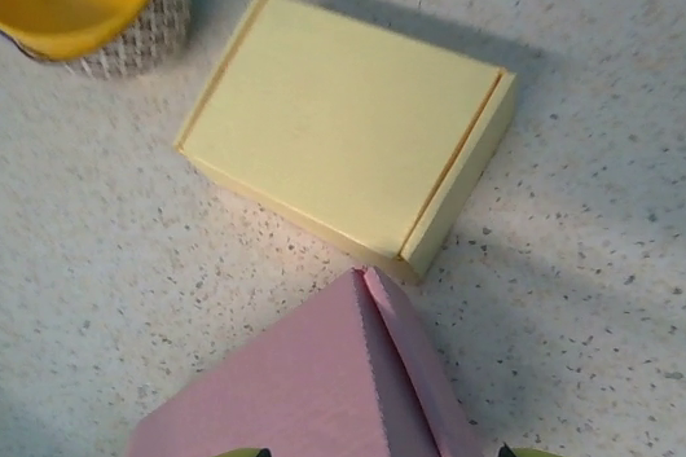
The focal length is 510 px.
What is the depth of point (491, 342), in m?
0.250
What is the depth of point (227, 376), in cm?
22.9
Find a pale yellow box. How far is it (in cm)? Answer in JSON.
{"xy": [359, 130], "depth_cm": 24.6}
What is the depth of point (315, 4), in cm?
32.1
